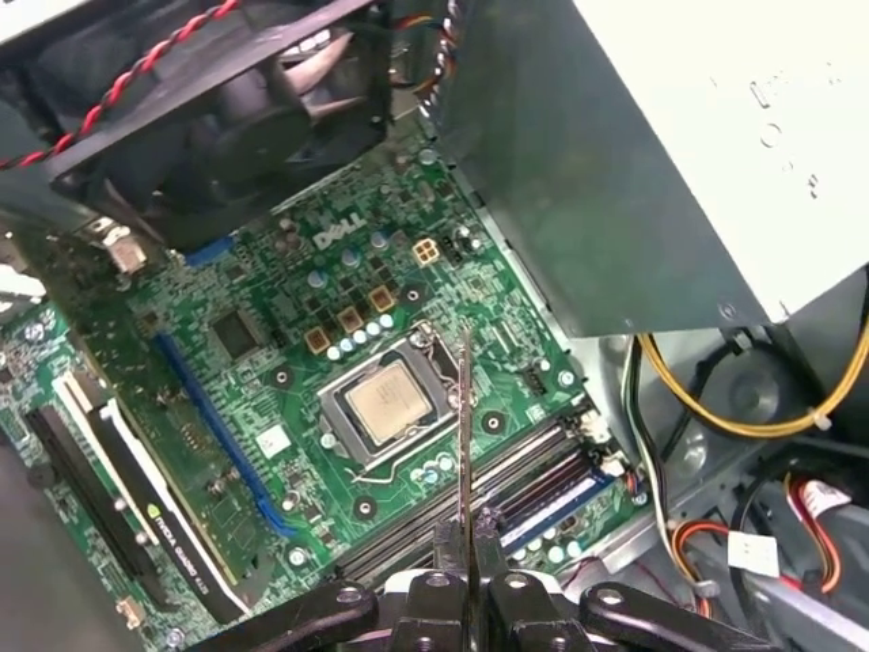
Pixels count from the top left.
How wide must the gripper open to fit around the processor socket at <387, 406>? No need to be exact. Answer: around 5 centimetres
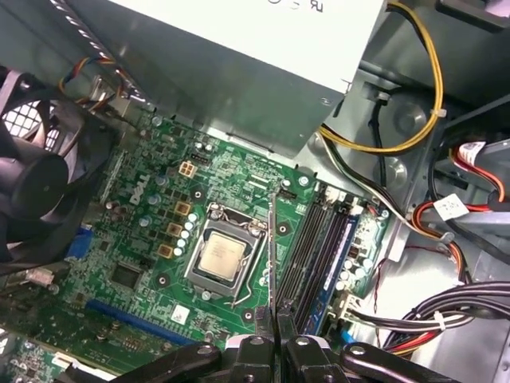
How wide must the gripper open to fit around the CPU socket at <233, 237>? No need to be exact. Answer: around 5 centimetres
